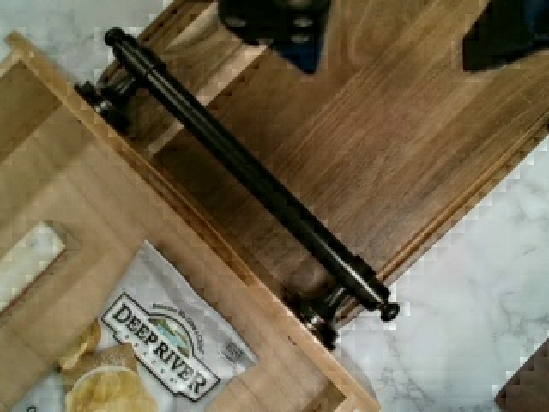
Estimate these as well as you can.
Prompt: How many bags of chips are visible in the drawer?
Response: There is one bag of chips visible in the drawer.

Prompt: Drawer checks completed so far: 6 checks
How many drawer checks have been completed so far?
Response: 6 checks

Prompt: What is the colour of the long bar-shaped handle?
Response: The handle is black.

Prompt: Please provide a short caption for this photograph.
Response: Open wooden drawer containing a chip bag

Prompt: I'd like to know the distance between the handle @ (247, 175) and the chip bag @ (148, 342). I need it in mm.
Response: about 148 mm

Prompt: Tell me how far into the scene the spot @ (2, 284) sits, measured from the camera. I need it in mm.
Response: about 416 mm

